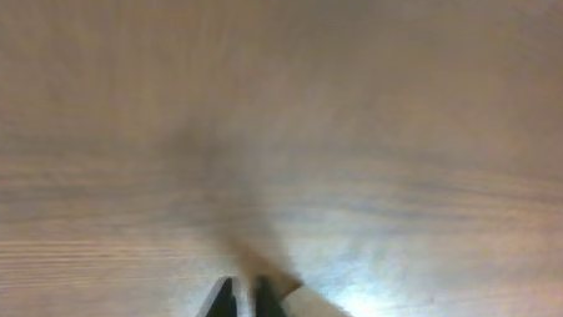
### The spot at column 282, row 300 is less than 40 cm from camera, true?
yes

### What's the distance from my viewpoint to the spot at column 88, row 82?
18 cm

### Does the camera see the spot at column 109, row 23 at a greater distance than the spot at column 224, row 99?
no

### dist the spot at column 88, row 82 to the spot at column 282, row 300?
17 cm

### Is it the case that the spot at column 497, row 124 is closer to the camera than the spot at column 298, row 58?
no

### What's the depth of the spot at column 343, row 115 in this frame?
26 cm

